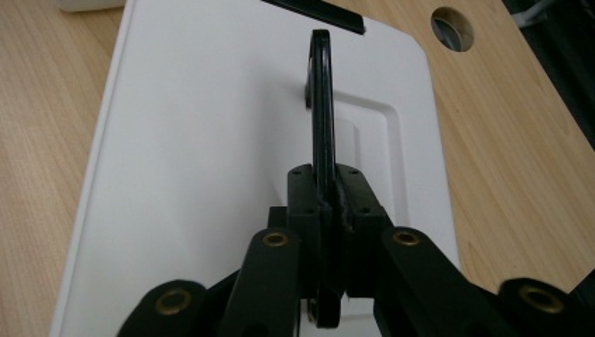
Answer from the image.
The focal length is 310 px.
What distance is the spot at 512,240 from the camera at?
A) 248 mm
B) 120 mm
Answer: A)
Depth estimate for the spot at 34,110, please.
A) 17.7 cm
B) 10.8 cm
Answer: A)
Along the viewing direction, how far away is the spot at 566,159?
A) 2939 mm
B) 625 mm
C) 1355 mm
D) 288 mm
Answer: D)
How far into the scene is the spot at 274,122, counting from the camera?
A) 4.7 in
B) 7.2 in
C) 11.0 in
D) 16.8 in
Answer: B)
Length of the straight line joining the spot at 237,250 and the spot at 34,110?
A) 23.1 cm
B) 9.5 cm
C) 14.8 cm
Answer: C)
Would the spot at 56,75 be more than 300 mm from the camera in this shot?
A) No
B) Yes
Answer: A)
